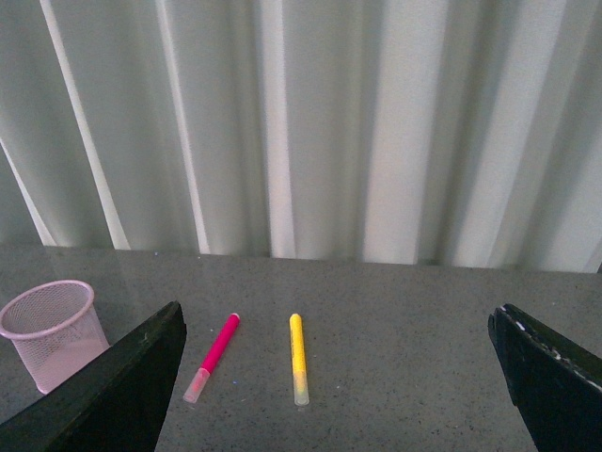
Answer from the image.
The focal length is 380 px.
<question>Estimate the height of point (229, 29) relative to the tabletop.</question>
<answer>35.3 cm</answer>
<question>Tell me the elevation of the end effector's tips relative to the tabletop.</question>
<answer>28.6 cm</answer>
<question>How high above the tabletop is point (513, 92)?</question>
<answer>27.5 cm</answer>
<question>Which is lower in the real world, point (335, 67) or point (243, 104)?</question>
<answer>point (243, 104)</answer>
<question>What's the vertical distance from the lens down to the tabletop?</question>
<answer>35.4 cm</answer>
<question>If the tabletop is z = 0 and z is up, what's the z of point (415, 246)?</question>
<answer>3.2 cm</answer>
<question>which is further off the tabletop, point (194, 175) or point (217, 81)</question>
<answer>point (217, 81)</answer>
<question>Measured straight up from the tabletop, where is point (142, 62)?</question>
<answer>31.1 cm</answer>
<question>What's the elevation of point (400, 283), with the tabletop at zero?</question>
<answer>0.0 cm</answer>
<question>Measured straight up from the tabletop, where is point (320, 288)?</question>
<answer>0.0 cm</answer>
